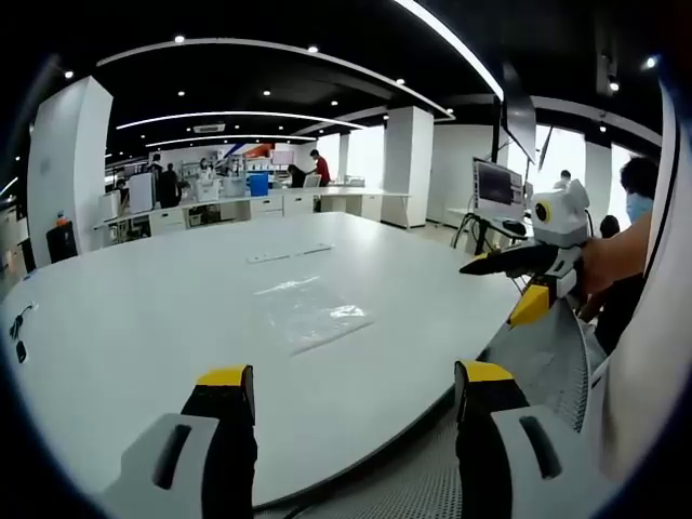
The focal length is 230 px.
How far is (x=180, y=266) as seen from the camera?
555mm

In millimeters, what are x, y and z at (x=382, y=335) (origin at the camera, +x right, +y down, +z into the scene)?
(52, 130, 374)

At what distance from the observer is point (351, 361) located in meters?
0.314

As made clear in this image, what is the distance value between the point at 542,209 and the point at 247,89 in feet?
16.221

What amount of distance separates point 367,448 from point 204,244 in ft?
2.808

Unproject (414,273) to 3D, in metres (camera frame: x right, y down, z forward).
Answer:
(0.178, 0.037, 0.633)

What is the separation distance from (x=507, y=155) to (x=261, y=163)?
5930 millimetres

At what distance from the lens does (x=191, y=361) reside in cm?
25.9

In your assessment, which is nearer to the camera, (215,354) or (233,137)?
(215,354)

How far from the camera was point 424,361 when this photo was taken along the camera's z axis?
1.036ft

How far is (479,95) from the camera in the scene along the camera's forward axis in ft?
9.148

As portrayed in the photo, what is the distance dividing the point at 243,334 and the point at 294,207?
248.9 cm

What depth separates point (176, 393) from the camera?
198 mm

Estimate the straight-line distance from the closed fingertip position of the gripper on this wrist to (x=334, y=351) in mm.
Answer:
227

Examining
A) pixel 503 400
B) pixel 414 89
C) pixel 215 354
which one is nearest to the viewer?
pixel 503 400

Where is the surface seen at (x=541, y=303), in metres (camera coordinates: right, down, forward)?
(0.199, 0.046, 0.176)

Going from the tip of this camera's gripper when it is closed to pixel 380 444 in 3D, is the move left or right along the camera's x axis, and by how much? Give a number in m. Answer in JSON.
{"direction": "right", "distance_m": 0.033}

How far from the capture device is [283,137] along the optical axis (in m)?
5.810

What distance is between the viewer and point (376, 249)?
2.664 ft

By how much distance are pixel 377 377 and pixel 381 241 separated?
658mm

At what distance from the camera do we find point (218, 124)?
4.778m

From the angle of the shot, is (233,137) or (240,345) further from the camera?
(233,137)

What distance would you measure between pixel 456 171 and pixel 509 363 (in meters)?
5.130

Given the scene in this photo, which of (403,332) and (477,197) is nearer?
(403,332)

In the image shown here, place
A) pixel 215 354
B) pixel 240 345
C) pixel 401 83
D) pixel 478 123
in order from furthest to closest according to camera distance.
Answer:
pixel 478 123
pixel 401 83
pixel 240 345
pixel 215 354

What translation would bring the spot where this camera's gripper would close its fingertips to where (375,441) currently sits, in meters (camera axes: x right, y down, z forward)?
(0.029, 0.149, 0.067)

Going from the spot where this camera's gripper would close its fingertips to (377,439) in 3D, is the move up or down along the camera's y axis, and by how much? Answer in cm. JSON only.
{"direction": "down", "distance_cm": 14.9}
